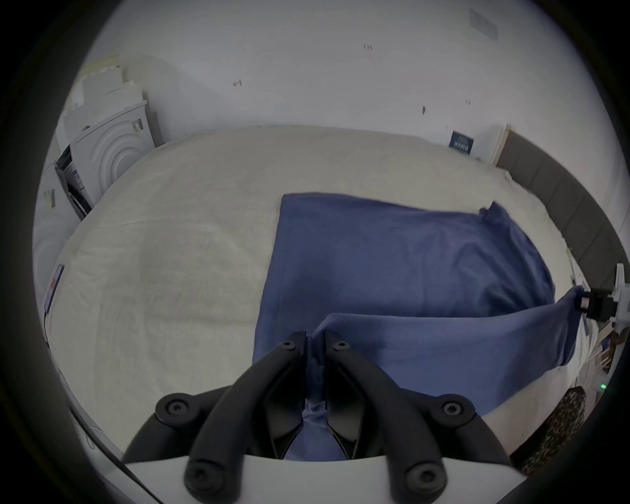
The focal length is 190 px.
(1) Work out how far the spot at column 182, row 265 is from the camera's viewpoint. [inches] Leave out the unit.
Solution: 8.6
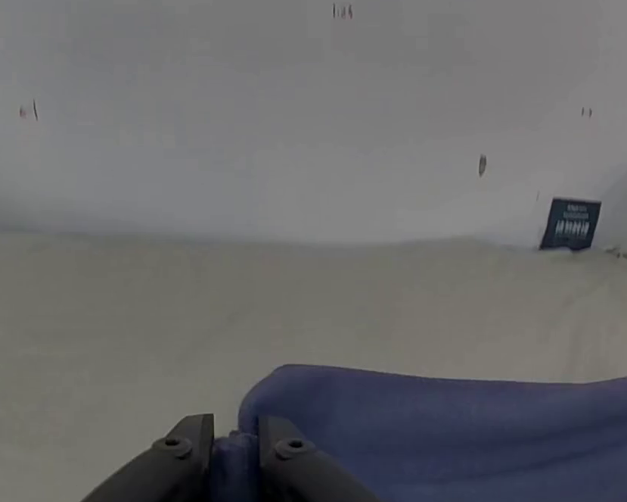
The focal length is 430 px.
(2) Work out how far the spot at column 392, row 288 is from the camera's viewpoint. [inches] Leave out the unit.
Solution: 28.9
